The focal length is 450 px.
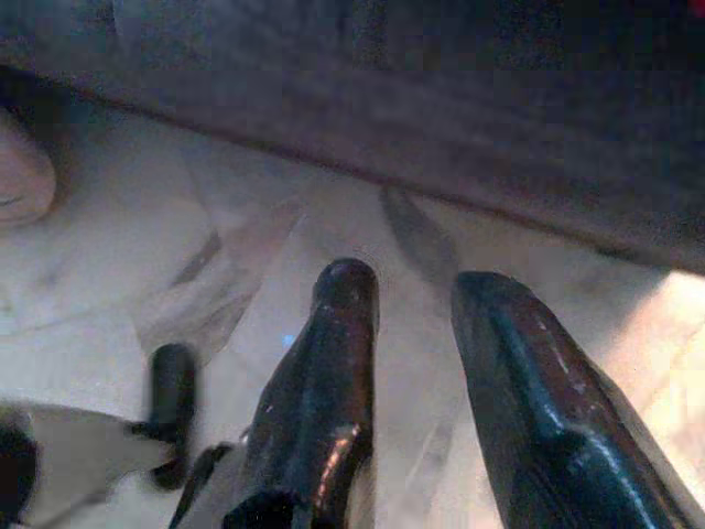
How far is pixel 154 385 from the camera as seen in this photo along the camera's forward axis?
613mm

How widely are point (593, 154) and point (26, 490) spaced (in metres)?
0.465

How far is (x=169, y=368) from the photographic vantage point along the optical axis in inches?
24.40

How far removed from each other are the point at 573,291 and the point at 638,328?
0.351 ft

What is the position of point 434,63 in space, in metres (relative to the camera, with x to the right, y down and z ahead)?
(0.046, -0.110, 0.251)

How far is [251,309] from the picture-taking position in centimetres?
64.6

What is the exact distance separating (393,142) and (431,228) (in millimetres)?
377

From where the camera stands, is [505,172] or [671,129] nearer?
[671,129]

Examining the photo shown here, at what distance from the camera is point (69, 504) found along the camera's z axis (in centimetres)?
38.6

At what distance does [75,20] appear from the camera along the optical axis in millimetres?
279

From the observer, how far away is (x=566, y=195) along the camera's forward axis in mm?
319

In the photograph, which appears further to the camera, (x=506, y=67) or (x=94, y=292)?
(x=94, y=292)

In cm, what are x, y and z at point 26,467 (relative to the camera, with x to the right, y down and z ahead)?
(-24.4, 15.6, 33.4)

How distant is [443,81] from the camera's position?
0.847ft

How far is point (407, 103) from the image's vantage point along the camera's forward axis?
27.5 centimetres

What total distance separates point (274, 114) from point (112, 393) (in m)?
0.509

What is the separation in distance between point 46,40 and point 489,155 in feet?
1.019

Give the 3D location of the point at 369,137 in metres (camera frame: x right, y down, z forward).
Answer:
(0.012, -0.085, 0.310)

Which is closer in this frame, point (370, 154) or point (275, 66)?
point (275, 66)

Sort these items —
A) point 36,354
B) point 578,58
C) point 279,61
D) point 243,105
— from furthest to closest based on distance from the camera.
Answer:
point 36,354 > point 243,105 > point 279,61 > point 578,58

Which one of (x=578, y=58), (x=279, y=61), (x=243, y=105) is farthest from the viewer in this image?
(x=243, y=105)

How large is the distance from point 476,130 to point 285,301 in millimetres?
432

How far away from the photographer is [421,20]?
9.25 inches
